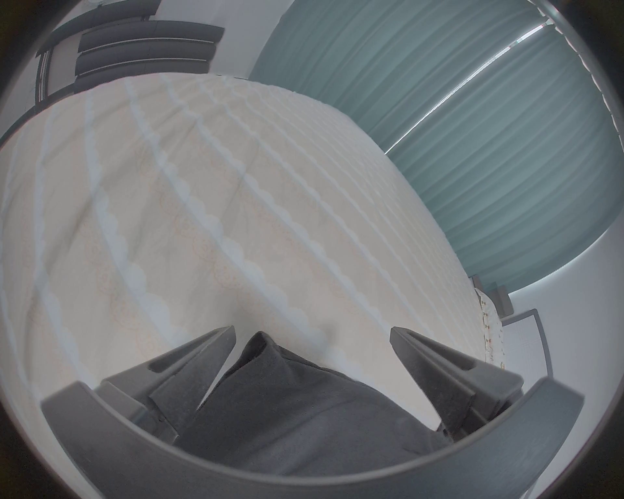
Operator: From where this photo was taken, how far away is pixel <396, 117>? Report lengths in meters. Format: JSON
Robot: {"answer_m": 0.914}
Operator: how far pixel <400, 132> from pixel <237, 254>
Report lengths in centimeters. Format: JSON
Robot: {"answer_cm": 135.4}
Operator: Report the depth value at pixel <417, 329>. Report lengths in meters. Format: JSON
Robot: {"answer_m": 0.249}
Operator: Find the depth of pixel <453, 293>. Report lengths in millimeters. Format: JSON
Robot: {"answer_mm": 496}
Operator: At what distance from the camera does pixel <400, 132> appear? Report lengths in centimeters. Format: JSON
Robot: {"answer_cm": 95.4}
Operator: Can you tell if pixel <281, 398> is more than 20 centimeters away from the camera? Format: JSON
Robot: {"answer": false}
